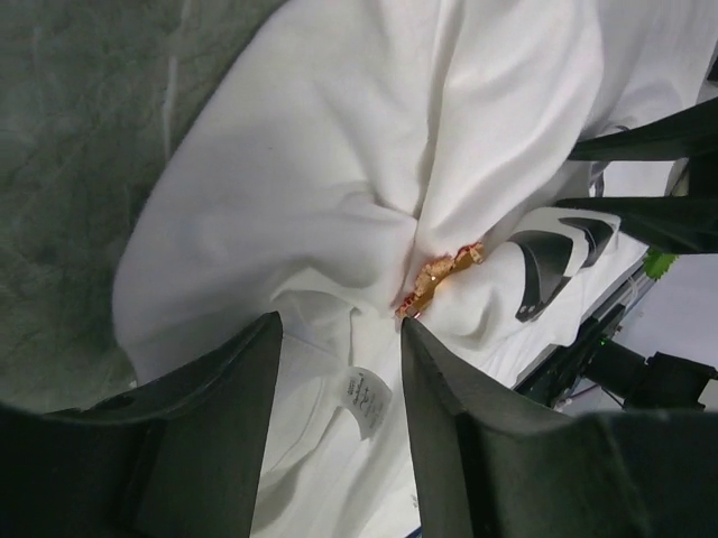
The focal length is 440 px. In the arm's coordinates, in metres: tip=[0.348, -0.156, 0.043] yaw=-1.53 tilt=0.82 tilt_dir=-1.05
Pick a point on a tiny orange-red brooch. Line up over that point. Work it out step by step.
Tiny orange-red brooch: at (469, 254)
Going straight down, the gripper lands at: (298, 295)
Offset right in the picture ≈ 0.067 m
Offset up in the picture ≈ 0.004 m
Picture right, in the arm's axes = (cos(yaw), sin(yaw)) = (cos(-1.53), sin(-1.53)) = (0.041, -0.999)
Picture up, in the arm's axes = (-sin(yaw), cos(yaw)) = (0.999, 0.041)
Move = offset right × picture right + offset up × picture up = 0.067 × (0.041, -0.999) + 0.004 × (0.999, 0.041) = (0.007, -0.067) m
Goal = tip + move = (0.348, -0.156) + (0.007, -0.067) = (0.355, -0.223) m
Distance to move = √(0.007² + (-0.067)²) = 0.067 m
Already lined up (within 0.02 m)? 0.067 ≥ 0.02, so no
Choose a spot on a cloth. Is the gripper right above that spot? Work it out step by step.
Cloth: at (379, 135)
Going straight down, the gripper lands at: (298, 295)
Offset right in the picture ≈ 0.037 m
Offset up in the picture ≈ 0.054 m
Picture right, in the arm's axes = (cos(yaw), sin(yaw)) = (cos(-1.53), sin(-1.53)) = (0.041, -0.999)
Picture up, in the arm's axes = (-sin(yaw), cos(yaw)) = (0.999, 0.041)
Move = offset right × picture right + offset up × picture up = 0.037 × (0.041, -0.999) + 0.054 × (0.999, 0.041) = (0.055, -0.035) m
Goal = tip + move = (0.348, -0.156) + (0.055, -0.035) = (0.403, -0.191) m
Distance to move = √(0.055² + (-0.035)²) = 0.065 m
Lined up (within 0.02 m)? 0.065 ≥ 0.02, so no
